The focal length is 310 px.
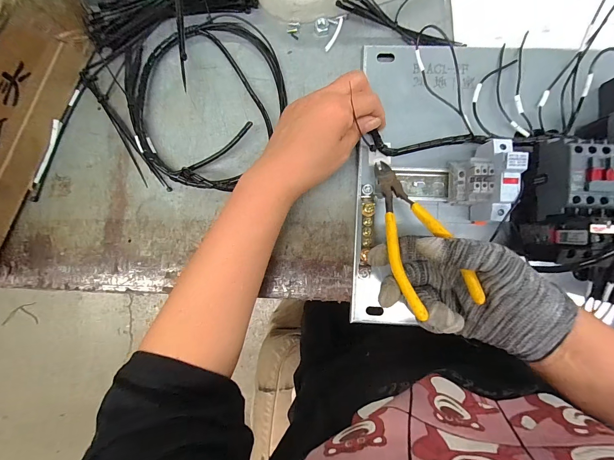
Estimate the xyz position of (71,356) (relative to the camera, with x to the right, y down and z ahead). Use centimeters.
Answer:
(-82.1, 44.0, 106.2)

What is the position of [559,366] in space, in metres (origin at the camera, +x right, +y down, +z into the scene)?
(0.191, 0.103, 0.231)

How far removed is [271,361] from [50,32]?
0.535 meters

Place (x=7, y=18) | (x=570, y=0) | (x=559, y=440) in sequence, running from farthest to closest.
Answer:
(x=570, y=0), (x=7, y=18), (x=559, y=440)

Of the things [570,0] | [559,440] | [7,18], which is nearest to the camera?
[559,440]

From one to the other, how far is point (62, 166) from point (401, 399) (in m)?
0.444

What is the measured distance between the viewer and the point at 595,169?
247mm

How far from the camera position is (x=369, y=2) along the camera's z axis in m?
0.328

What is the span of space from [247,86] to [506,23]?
300mm

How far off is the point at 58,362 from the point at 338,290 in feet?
3.912

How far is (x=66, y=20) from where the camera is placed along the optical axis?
1.061 feet

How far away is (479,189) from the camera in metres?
0.287

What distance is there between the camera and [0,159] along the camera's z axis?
324 mm

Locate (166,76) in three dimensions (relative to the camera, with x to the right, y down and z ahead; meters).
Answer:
(-0.166, -0.182, 0.362)

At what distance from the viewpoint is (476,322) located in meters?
0.255

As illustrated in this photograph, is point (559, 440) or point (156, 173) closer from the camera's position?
point (559, 440)

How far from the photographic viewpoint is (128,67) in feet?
1.180

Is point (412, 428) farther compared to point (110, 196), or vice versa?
point (110, 196)

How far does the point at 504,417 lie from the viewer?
224mm

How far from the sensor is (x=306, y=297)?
0.352 metres

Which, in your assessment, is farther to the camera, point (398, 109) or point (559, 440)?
point (398, 109)

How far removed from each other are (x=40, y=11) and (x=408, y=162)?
400 millimetres

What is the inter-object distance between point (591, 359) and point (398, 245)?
0.516 ft
